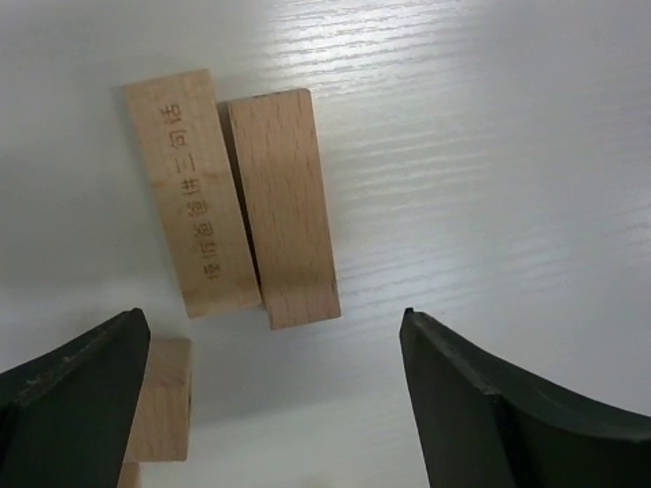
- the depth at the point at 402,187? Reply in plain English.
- Approximately 18.3 cm.
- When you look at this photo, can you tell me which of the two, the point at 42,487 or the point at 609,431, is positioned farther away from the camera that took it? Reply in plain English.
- Farther: the point at 42,487
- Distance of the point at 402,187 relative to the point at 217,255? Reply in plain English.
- About 6.6 cm apart.
